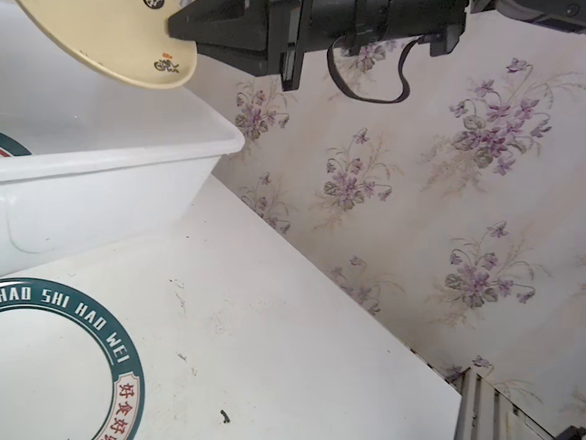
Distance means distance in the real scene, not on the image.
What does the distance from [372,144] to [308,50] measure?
0.433m

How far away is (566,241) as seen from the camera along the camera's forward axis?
2.271 feet

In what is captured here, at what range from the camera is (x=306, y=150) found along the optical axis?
0.786 metres

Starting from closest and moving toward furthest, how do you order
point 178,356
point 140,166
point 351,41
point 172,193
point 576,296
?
point 351,41, point 140,166, point 178,356, point 172,193, point 576,296

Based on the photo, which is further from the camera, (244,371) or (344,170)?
(344,170)

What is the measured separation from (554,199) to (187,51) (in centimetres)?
56.9

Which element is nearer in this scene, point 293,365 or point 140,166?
point 140,166

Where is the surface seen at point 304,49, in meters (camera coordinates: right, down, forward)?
(0.004, -0.117, 0.323)

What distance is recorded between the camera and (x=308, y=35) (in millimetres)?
313

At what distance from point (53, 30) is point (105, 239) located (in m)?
0.236

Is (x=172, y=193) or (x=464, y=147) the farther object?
(x=464, y=147)

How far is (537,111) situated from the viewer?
2.213ft

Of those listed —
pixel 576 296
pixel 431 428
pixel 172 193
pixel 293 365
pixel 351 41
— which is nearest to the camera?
pixel 351 41

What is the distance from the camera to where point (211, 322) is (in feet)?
1.525

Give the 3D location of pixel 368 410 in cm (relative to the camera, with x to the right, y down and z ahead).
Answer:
(8.1, 21.0, 52.1)

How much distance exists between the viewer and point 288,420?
43.0 centimetres

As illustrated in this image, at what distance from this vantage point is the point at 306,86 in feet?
2.515

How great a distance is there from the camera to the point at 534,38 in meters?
0.661

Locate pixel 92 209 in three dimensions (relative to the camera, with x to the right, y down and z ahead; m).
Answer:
(-0.185, -0.010, 0.350)

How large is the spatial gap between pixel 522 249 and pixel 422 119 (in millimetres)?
225

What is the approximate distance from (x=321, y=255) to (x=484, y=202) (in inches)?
10.11

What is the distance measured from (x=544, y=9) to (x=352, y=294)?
22.06 inches

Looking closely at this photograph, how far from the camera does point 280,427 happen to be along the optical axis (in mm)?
416
